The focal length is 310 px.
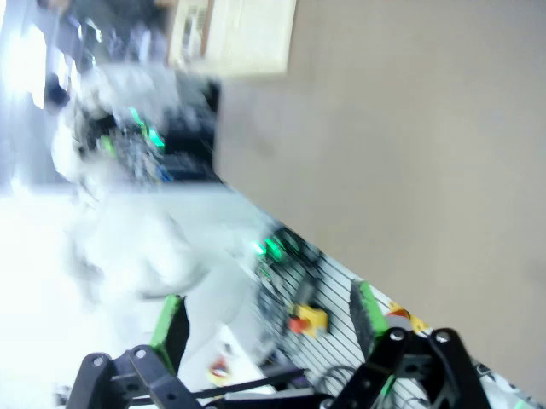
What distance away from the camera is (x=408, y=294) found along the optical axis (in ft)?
1.416

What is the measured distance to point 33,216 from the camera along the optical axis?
1.428 meters

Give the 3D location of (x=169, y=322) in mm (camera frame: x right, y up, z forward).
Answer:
(-42, -45, 113)

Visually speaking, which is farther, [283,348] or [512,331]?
[283,348]

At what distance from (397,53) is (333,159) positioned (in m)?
0.232

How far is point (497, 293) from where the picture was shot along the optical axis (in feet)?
0.997

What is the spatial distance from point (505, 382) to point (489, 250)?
0.269 m

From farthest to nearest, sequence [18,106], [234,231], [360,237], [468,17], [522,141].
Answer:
[18,106] > [234,231] > [360,237] > [468,17] > [522,141]

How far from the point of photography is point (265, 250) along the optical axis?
3.149ft

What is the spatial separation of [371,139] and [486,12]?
0.919 feet

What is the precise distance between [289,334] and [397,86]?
82.3 centimetres

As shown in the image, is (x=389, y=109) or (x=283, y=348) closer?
(x=389, y=109)

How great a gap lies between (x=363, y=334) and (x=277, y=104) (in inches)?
26.52

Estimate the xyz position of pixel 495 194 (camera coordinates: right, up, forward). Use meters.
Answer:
(0.273, 0.020, 0.308)

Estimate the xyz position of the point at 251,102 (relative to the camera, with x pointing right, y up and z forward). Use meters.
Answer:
(-0.063, 0.306, 0.830)

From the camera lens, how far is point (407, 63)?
0.399 m

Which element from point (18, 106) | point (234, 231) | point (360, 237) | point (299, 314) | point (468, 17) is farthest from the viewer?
point (18, 106)

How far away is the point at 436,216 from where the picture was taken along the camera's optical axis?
38.8cm

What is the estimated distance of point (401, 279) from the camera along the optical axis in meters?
0.444

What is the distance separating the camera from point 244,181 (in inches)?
35.37

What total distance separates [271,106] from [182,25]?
433 mm

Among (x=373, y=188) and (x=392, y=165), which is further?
(x=373, y=188)

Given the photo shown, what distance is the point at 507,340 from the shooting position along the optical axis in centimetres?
28.4
